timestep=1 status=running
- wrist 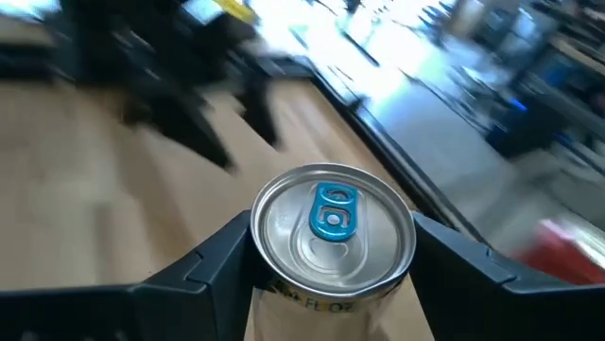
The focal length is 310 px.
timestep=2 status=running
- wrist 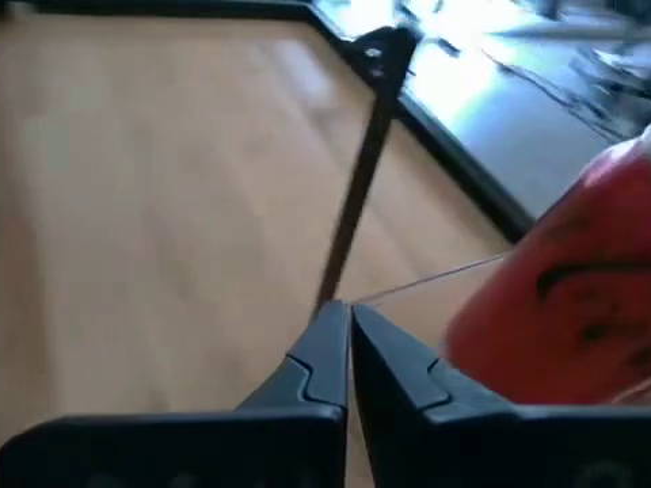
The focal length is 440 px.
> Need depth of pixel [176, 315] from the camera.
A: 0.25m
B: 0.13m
A
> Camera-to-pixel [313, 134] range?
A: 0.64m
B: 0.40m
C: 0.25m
B
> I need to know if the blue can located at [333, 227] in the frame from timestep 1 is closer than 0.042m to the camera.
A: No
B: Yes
A
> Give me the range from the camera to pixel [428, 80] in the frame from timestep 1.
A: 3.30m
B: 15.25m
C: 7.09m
A
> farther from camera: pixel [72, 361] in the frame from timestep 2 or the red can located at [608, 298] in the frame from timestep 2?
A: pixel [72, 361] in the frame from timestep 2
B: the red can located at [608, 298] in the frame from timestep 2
A
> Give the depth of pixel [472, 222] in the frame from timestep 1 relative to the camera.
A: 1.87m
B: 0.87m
A
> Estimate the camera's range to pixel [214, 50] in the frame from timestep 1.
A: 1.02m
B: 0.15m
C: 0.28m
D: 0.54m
C
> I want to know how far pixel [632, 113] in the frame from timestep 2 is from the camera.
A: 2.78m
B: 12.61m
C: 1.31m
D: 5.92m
A
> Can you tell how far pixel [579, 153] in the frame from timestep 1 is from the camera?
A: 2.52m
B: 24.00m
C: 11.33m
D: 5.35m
A
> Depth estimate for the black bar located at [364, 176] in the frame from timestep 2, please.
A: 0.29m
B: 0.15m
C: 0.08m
B
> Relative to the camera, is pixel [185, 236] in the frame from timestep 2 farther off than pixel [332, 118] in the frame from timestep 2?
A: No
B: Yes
A
